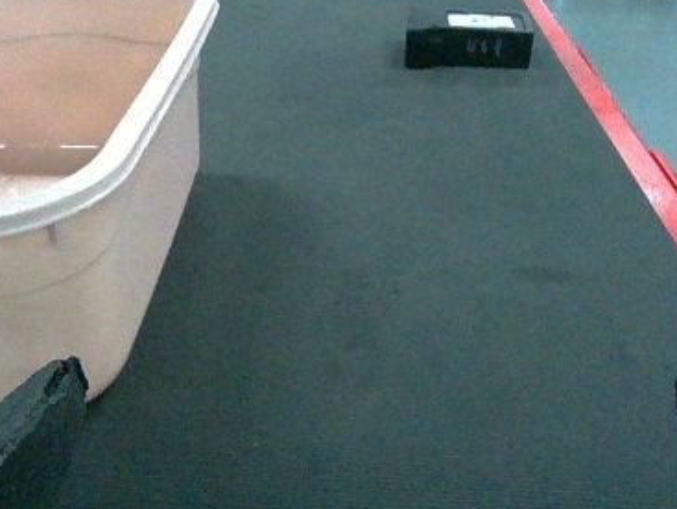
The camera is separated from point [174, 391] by 0.398 meters.
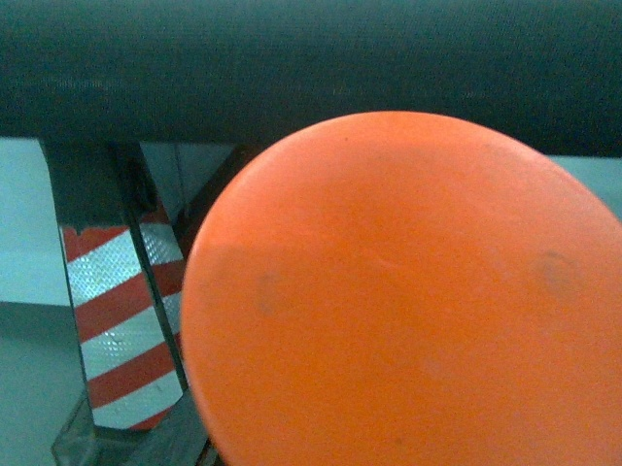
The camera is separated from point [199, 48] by 0.168 meters.
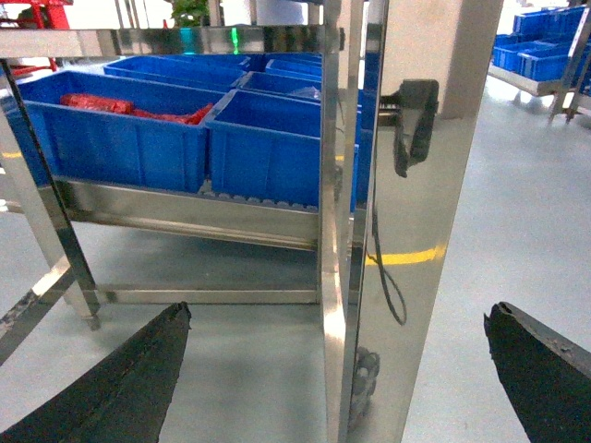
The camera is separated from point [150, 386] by 0.083 meters.
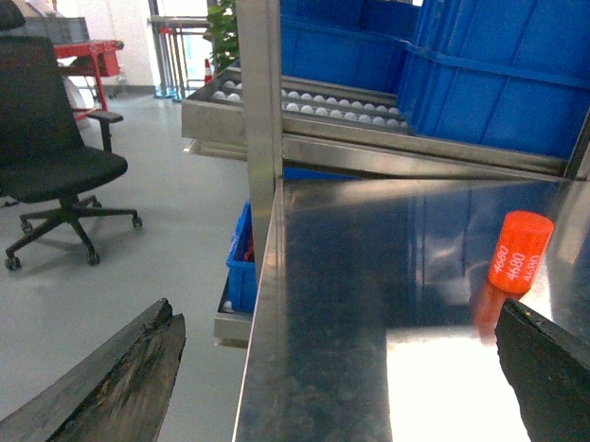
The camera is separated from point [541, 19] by 0.676 meters.
